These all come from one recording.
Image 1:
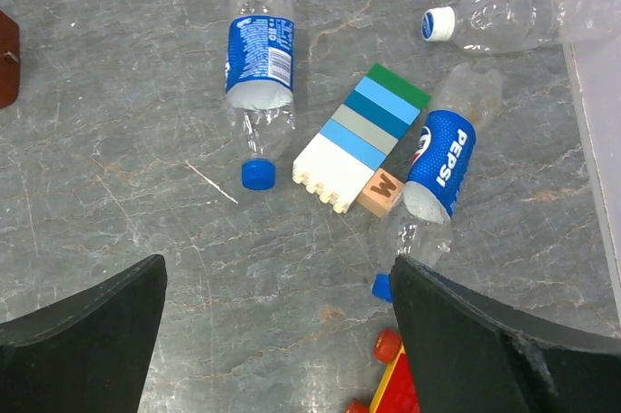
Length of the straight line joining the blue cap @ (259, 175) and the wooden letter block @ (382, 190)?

11.0 cm

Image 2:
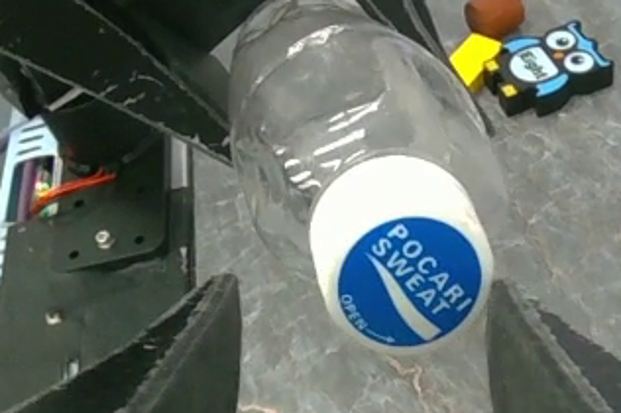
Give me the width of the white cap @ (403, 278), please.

2.8 cm

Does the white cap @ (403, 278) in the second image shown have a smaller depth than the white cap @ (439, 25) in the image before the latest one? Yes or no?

yes

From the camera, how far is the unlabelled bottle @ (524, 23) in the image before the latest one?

39.2 cm

